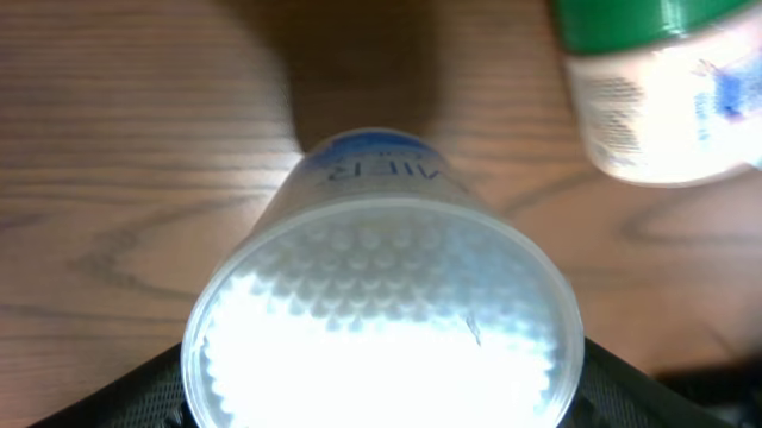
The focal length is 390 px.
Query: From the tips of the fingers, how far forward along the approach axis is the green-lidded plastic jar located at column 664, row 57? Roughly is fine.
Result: About 6 centimetres along the axis.
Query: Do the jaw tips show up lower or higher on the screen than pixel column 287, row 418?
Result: In the picture, the jaw tips appear higher than pixel column 287, row 418.
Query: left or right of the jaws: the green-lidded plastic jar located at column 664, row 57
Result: right
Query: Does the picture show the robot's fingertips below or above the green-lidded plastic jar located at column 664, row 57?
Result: The robot's fingertips appear below the green-lidded plastic jar located at column 664, row 57 in the picture.
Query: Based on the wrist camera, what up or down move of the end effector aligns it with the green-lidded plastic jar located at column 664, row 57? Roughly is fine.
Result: Jog 6 centimetres up.
